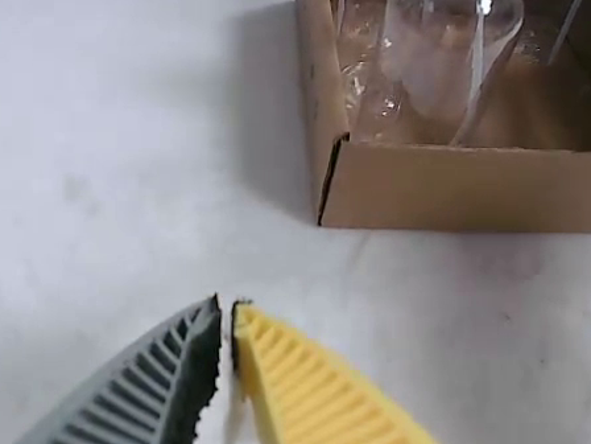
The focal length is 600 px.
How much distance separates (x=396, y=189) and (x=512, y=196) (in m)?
0.05

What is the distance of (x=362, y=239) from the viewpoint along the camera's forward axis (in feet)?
0.88

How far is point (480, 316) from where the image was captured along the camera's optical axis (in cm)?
24.7

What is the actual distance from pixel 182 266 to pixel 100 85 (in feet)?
0.38

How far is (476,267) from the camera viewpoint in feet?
0.85

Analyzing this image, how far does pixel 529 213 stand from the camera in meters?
0.26

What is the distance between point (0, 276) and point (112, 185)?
0.06 metres

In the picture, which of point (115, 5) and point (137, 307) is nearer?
point (137, 307)

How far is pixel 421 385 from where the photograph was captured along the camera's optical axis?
0.755 feet

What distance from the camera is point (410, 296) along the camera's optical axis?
0.25 m

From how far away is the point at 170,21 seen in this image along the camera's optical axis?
33.5cm

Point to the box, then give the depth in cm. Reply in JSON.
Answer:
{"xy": [503, 188], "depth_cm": 24.6}

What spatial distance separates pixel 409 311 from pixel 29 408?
0.15 m

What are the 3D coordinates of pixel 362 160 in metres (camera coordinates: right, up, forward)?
(0.025, 0.023, 0.228)

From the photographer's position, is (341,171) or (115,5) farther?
(115,5)

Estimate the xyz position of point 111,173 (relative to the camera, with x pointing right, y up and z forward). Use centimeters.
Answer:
(-8.6, 2.2, 27.2)

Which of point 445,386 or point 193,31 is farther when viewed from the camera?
point 193,31

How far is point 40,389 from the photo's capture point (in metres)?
0.21
